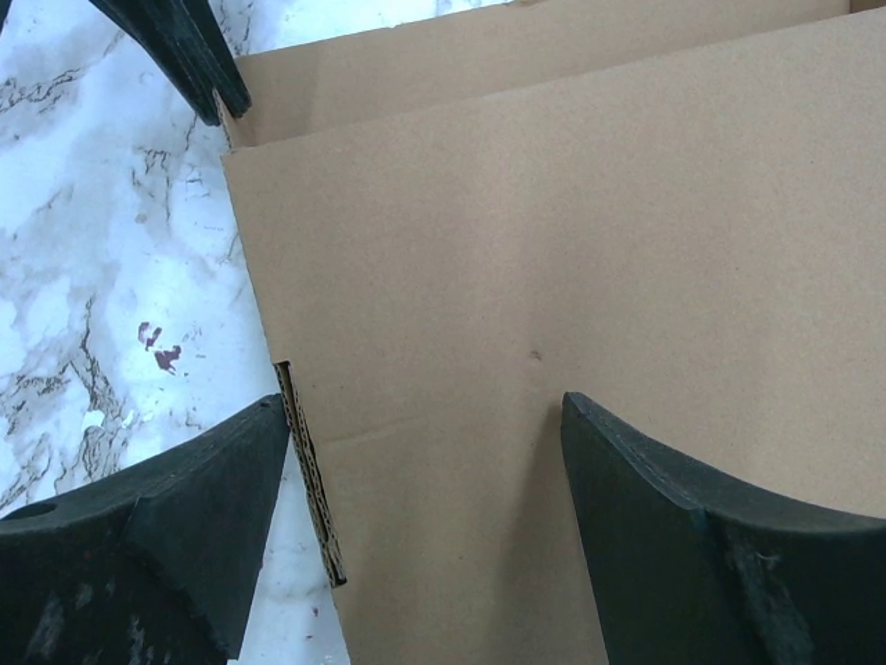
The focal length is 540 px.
[request] depth of the cardboard at pixel (647,236)
[reply] 152 mm
[request] how far left or right do the fingers have to go to be in line with the cardboard at pixel (647,236)
[reply] right 62 mm
